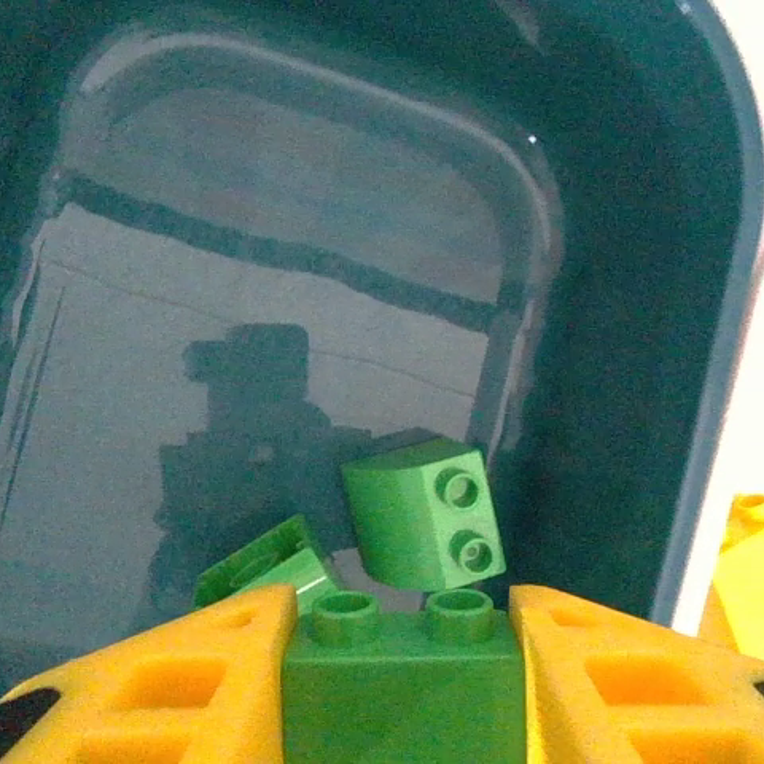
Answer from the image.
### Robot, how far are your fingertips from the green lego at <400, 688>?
0.016 metres

